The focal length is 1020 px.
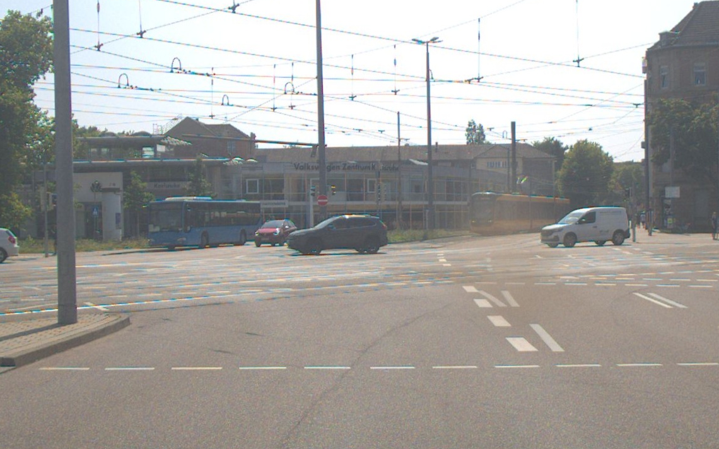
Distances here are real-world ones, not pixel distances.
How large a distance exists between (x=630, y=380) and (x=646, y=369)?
2.76ft

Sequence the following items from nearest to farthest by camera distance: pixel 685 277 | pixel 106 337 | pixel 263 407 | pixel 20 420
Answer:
1. pixel 20 420
2. pixel 263 407
3. pixel 106 337
4. pixel 685 277

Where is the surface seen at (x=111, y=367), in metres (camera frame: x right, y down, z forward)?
(-2.64, 1.45, 10.93)

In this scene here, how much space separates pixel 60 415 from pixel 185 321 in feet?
24.6

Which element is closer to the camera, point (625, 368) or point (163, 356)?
point (625, 368)

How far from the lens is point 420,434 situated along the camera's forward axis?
7427 mm

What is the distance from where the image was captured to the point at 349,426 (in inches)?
306

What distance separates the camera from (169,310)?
17494 mm

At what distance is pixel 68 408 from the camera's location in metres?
8.57

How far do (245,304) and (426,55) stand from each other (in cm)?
6042

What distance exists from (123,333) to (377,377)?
5.15m

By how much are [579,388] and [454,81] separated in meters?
22.2

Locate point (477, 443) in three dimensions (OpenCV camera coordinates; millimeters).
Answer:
(833, 1472, 7157)

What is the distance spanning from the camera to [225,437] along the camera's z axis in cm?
742

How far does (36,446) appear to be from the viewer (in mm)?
7174

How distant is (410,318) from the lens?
53.7 ft

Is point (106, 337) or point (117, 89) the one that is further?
point (117, 89)

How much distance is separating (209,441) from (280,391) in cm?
221

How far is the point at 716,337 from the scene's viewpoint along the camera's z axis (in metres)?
13.7

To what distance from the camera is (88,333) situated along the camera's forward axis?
42.7ft

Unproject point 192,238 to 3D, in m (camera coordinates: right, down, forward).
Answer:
(-10.10, 0.83, 61.77)

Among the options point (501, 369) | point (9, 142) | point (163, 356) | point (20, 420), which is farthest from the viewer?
point (9, 142)

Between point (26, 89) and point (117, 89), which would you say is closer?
point (117, 89)
